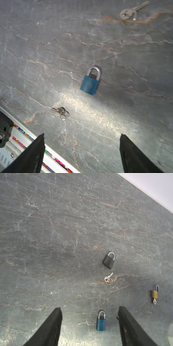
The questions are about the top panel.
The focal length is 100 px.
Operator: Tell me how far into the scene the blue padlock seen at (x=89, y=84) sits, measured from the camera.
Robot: 15.9 centimeters
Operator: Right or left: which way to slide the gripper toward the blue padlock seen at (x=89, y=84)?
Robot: right
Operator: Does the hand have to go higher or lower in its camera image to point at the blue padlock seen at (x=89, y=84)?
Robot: up
